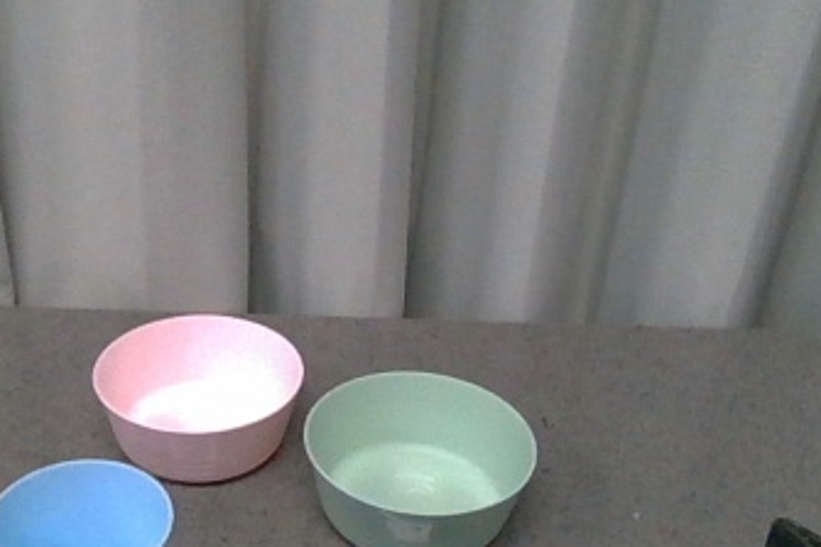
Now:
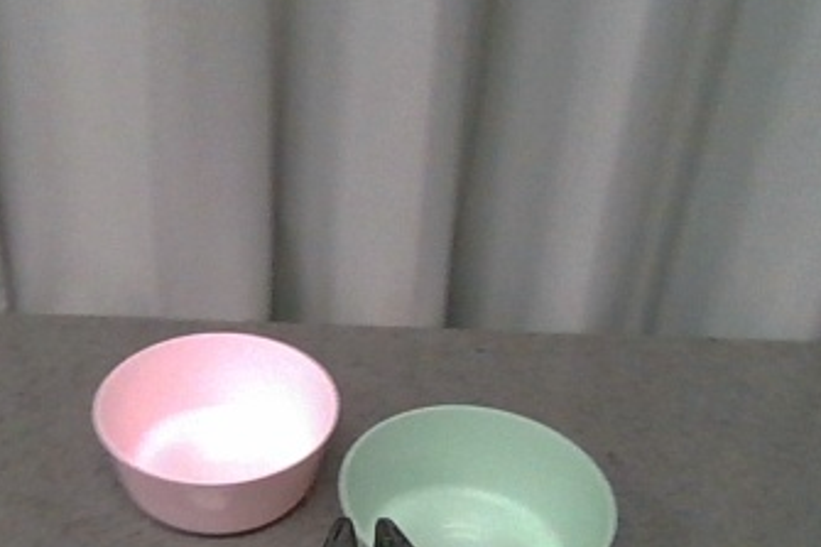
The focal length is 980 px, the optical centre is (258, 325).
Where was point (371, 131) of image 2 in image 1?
[334, 141]
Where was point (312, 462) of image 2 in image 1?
[281, 418]
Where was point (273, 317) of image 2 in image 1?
[250, 310]
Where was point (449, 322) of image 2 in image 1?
[407, 314]
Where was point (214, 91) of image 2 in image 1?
[197, 106]
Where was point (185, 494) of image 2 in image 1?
[171, 443]
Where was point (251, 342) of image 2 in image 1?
[229, 323]
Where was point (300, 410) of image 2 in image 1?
[271, 375]
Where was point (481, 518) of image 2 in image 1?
[428, 469]
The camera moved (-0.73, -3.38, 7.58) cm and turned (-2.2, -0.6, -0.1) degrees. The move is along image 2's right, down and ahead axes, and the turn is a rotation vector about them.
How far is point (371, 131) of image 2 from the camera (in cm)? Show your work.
In image 1: (334, 141)
Lens distortion: small
With the camera's turn undone = (334, 141) rotated by (2.2, 0.6, 0.1) degrees = (345, 102)
Parallax in y = 102 − 131 = -29 px
Pixels from centre = 102 − 325 = -223 px
Depth = (focal length × move down − pixels from centre × move ahead) ÷ parallax = (980 × (-3.38) − (-223) × 7.58) ÷ (-29) = (-3312.4 − (-1690.34)) ÷ (-29) = -1622.06 ÷ (-29) = 55.9 cm
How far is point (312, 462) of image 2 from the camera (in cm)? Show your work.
In image 1: (281, 418)
Lens distortion: small
With the camera's turn undone = (281, 418) rotated by (2.2, 0.6, 0.1) degrees = (291, 380)
Parallax in y = 380 − 462 = -82 px
Pixels from centre = 380 − 325 = 55 px
Depth = (focal length × move down − pixels from centre × move ahead) ÷ parallax = (980 × (-3.38) − 55 × 7.58) ÷ (-82) = (-3312.4 − 416.9) ÷ (-82) = -3729.3 ÷ (-82) = 45.5 cm
